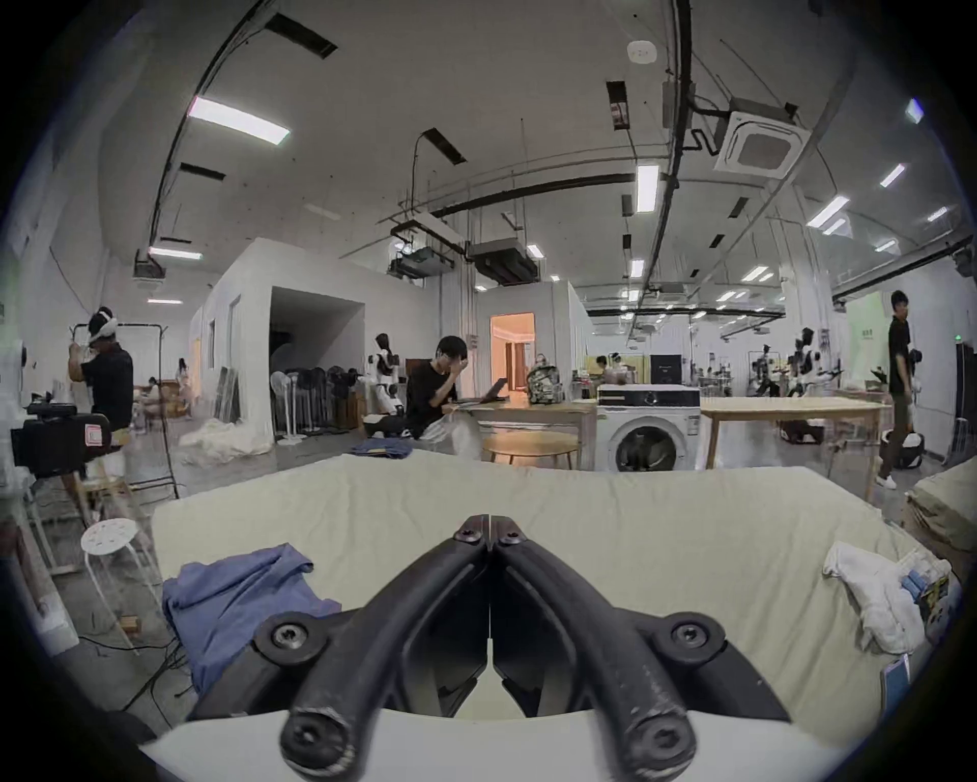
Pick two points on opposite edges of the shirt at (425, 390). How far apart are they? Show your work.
Actual span ≈ 52.6 cm
Edge pixels: (420, 436), (429, 363)
Span in pixels = sqrt((429 - 420)^2 + (436 - 363)^2) = 74 px
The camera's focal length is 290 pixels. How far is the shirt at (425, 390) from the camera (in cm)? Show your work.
Distance = focal length * actual span / span in pixels = 290 * 52.6 / 74 = 206.1 cm
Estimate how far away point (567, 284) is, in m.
6.337
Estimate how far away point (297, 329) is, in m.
6.009
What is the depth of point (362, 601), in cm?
37.0
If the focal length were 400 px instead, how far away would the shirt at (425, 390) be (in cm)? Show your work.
Distance = focal length * actual span / span in pixels = 400 * 52.6 / 74 = 284.3 cm
